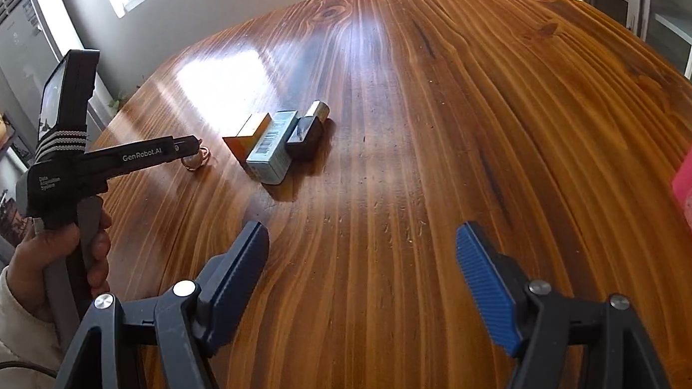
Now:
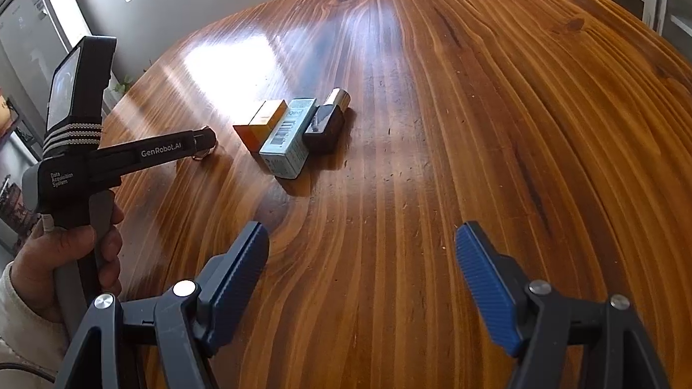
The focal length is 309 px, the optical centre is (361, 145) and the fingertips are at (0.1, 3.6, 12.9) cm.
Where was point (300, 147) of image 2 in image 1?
[282, 155]
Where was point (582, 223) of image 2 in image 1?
[544, 216]
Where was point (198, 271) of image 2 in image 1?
[194, 271]
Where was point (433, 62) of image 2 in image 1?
[407, 73]
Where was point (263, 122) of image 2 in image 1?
[250, 133]
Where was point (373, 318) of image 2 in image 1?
[347, 306]
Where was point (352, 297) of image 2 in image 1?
[329, 287]
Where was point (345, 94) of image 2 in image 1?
[324, 106]
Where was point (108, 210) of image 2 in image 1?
[96, 215]
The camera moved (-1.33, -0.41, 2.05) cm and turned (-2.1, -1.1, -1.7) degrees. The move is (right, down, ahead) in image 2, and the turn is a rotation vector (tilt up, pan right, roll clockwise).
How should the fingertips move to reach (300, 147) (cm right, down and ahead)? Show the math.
Match in image 1: (282, 155)
Lens distortion: small
Corrected for the turn = (282, 155) rotated by (2.1, 1.1, 1.7) degrees = (288, 141)
Disparity in x = 288 - 300 = -12 px
Pixels from centre = 288 - 361 = -73 px
Depth = (focal length * move right - pixels from centre * move ahead) / disparity = (309 * (-1.33) - (-73) * 2.05) / (-12) = (-410.97 - (-149.65)) / (-12) = -261.32 / (-12) = 21.8 cm
Right of the camera = (x - centre x) * depth / focal length = (300 - 361) * 21.8 / 309 = -4.3 cm
Down from the camera = (y - centre y) * depth / focal length = (147 - 145) * 21.8 / 309 = 0.1 cm
From the fingertips = (right, down, depth) - fingertips = (-4.3, 0.1, 21.8) - (0.1, 3.6, 12.9) = (-4.4, -3.5, 8.9) cm
If I closed now, would that point be between the fingertips? no
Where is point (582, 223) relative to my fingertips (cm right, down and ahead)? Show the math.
Match in image 1: (544, 216)
Lens distortion: too large to triangulate
Depth by eye: about 13.6 cm
Right of the camera: about 12.5 cm
Down from the camera: about 4.3 cm
From the fingertips = (right, down, depth) - fingertips = (12.5, 4.3, 13.6) - (0.1, 3.6, 12.9) = (12.4, 0.7, 0.7) cm
If I closed now, would that point be between the fingertips? no
